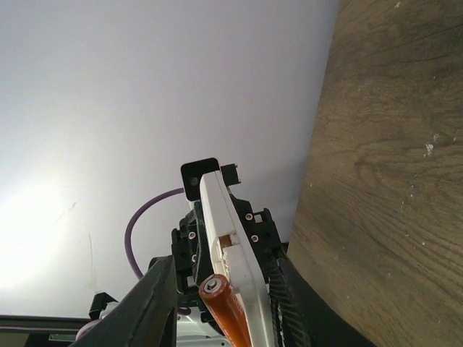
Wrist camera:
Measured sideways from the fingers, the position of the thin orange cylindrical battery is 0.1 inches to the left.
